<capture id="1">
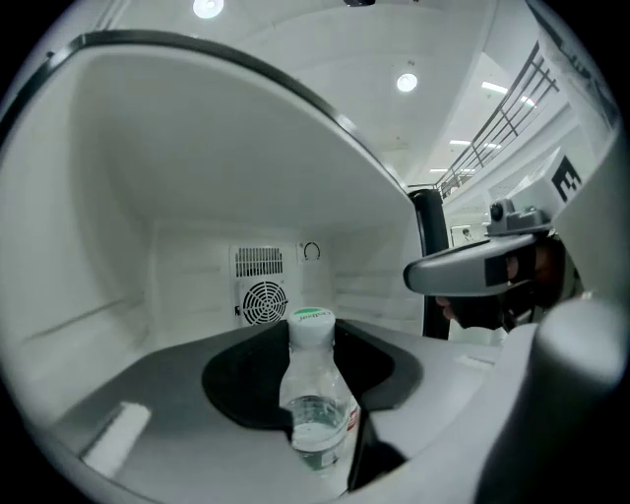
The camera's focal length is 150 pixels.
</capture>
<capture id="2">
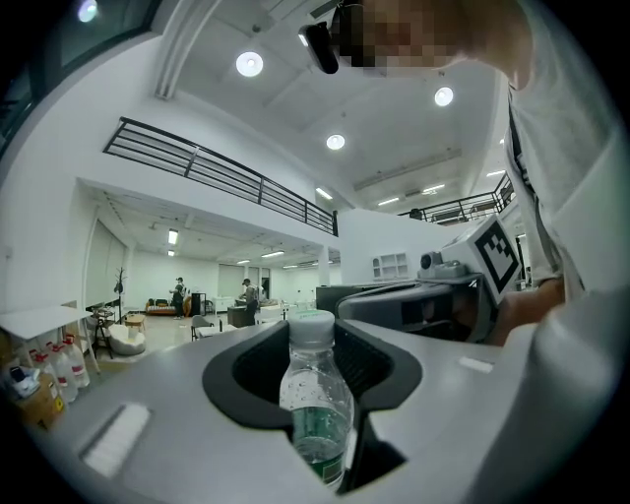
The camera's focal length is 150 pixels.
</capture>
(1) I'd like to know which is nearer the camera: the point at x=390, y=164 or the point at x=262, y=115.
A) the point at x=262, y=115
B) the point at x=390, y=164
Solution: A) the point at x=262, y=115
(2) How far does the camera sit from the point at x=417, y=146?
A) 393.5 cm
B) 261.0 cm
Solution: A) 393.5 cm
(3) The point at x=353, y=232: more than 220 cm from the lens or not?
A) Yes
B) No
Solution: A) Yes
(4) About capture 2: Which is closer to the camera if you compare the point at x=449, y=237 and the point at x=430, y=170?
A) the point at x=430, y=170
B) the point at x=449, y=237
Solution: B) the point at x=449, y=237
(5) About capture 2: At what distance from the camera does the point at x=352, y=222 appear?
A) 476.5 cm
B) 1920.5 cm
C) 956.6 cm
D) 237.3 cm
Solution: A) 476.5 cm
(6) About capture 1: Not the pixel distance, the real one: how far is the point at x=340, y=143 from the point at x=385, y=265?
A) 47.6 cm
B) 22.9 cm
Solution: B) 22.9 cm
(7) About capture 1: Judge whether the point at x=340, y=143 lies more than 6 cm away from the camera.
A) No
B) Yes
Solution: B) Yes
